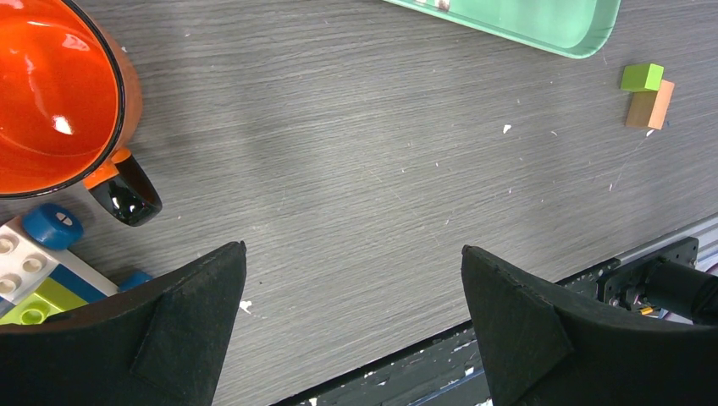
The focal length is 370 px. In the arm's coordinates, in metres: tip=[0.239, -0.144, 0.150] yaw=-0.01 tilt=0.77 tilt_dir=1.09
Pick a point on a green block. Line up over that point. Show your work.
Green block: at (642, 75)
Going straight down, the gripper lands at: (279, 195)
Offset right in the image ≈ 0.374 m
Offset up in the image ≈ 0.105 m
Image right, in the arm's axes = (cos(yaw), sin(yaw)) = (cos(-0.01), sin(-0.01)) = (1.000, -0.010)
Image up, in the arm's axes = (-sin(yaw), cos(yaw)) = (0.010, 1.000)
Move = offset right * image right + offset up * image up = 0.374 * (1.000, -0.010) + 0.105 * (0.010, 1.000) = (0.375, 0.101) m
Goal = tip + move = (0.239, -0.144) + (0.375, 0.101) = (0.614, -0.043) m
Length of the move = sqrt(0.375^2 + 0.101^2) = 0.388 m
Already lined up (within 0.02 m)? 0.388 >= 0.02, so no
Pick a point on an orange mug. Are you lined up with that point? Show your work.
Orange mug: at (70, 93)
Going straight down, the gripper lands at: (279, 195)
Offset right in the image ≈ -0.118 m
Offset up in the image ≈ 0.068 m
Image right, in the arm's axes = (cos(yaw), sin(yaw)) = (cos(-0.01), sin(-0.01)) = (1.000, -0.010)
Image up, in the arm's axes = (-sin(yaw), cos(yaw)) = (0.010, 1.000)
Move = offset right * image right + offset up * image up = -0.118 * (1.000, -0.010) + 0.068 * (0.010, 1.000) = (-0.117, 0.069) m
Goal = tip + move = (0.239, -0.144) + (-0.117, 0.069) = (0.122, -0.075) m
Length of the move = sqrt((-0.117)^2 + 0.069^2) = 0.136 m
Lined up (within 0.02 m)? 0.136 >= 0.02, so no
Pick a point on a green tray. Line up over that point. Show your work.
Green tray: at (564, 27)
Going straight down, the gripper lands at: (279, 195)
Offset right in the image ≈ 0.271 m
Offset up in the image ≈ 0.144 m
Image right, in the arm's axes = (cos(yaw), sin(yaw)) = (cos(-0.01), sin(-0.01)) = (1.000, -0.010)
Image up, in the arm's axes = (-sin(yaw), cos(yaw)) = (0.010, 1.000)
Move = offset right * image right + offset up * image up = 0.271 * (1.000, -0.010) + 0.144 * (0.010, 1.000) = (0.272, 0.141) m
Goal = tip + move = (0.239, -0.144) + (0.272, 0.141) = (0.511, -0.003) m
Length of the move = sqrt(0.272^2 + 0.141^2) = 0.306 m
Already lined up (within 0.02 m)? 0.306 >= 0.02, so no
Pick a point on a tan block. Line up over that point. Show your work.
Tan block: at (649, 103)
Going straight down, the gripper lands at: (279, 195)
Offset right in the image ≈ 0.396 m
Offset up in the image ≈ 0.078 m
Image right, in the arm's axes = (cos(yaw), sin(yaw)) = (cos(-0.01), sin(-0.01)) = (1.000, -0.010)
Image up, in the arm's axes = (-sin(yaw), cos(yaw)) = (0.010, 1.000)
Move = offset right * image right + offset up * image up = 0.396 * (1.000, -0.010) + 0.078 * (0.010, 1.000) = (0.397, 0.074) m
Goal = tip + move = (0.239, -0.144) + (0.397, 0.074) = (0.636, -0.070) m
Length of the move = sqrt(0.397^2 + 0.074^2) = 0.404 m
Already lined up (within 0.02 m)? 0.404 >= 0.02, so no
